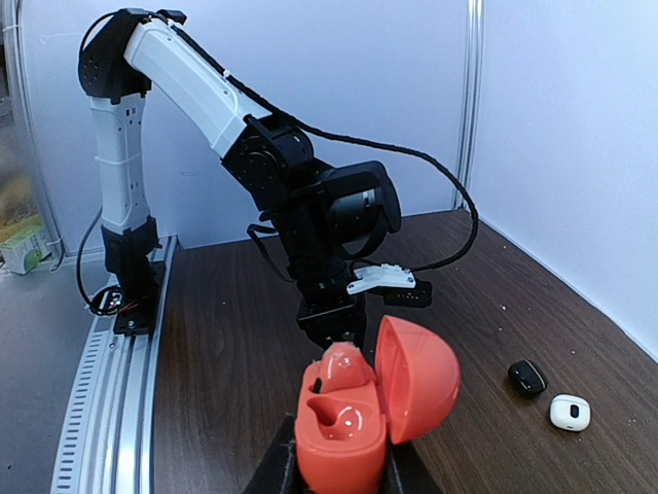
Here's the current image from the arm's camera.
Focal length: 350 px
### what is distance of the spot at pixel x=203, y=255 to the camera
66.3 centimetres

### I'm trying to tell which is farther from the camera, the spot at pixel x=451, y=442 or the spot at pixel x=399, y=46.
The spot at pixel x=399, y=46

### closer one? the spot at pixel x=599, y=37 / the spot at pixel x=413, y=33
The spot at pixel x=599, y=37

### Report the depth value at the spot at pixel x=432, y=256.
65.5 centimetres

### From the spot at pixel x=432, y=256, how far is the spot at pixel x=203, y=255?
45.0 centimetres

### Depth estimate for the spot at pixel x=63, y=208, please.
60.6 centimetres

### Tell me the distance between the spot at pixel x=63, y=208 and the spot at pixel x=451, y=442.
83.1 centimetres

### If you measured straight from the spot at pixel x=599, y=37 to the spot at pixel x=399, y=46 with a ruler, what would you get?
42.3 centimetres

